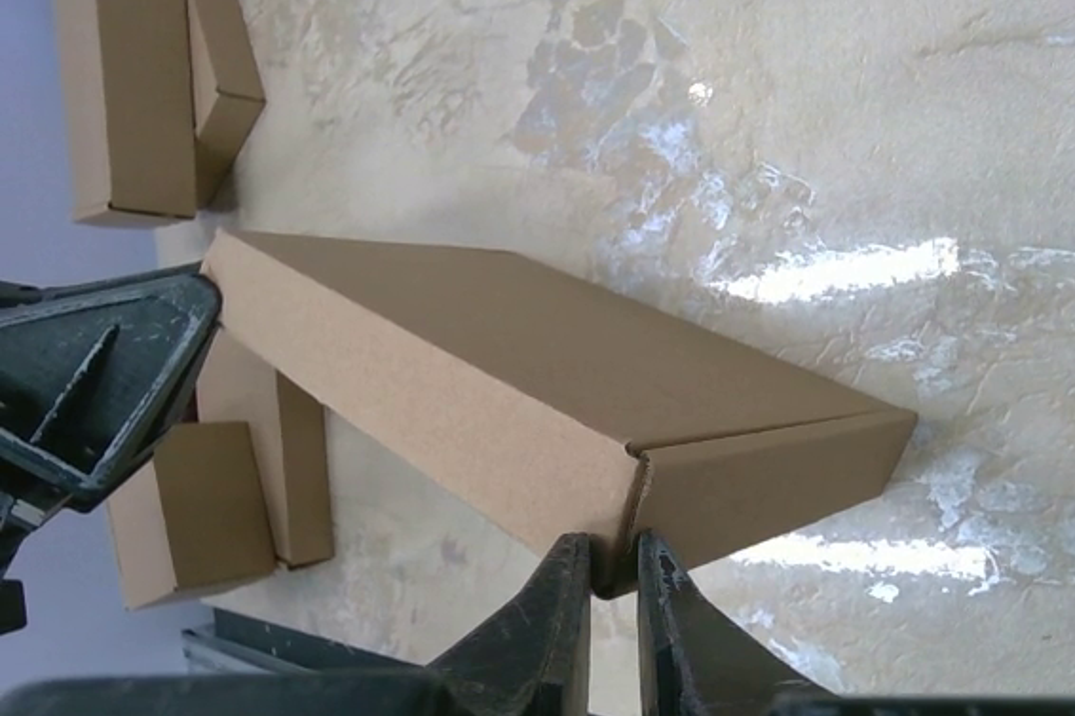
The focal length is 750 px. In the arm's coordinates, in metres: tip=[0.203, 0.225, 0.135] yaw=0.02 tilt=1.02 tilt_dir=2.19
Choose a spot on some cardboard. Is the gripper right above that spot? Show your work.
Cardboard: at (187, 517)
Going straight down, the gripper lands at: (782, 513)
Offset right in the picture ≈ -0.392 m
Offset up in the picture ≈ -0.044 m
Picture right, in the arm's axes = (cos(yaw), sin(yaw)) = (cos(0.02), sin(0.02)) = (1.000, 0.020)
Picture up, in the arm's axes = (-sin(yaw), cos(yaw)) = (-0.020, 1.000)
Move = offset right * picture right + offset up * picture up = -0.392 * (1.000, 0.020) + (-0.044) * (-0.020, 1.000) = (-0.391, -0.052) m
Goal = tip + move = (0.203, 0.225) + (-0.391, -0.052) = (-0.188, 0.173) m
Length of the move = sqrt((-0.391)^2 + (-0.052)^2) = 0.394 m
Lined up (within 0.02 m)? 0.394 >= 0.02, so no
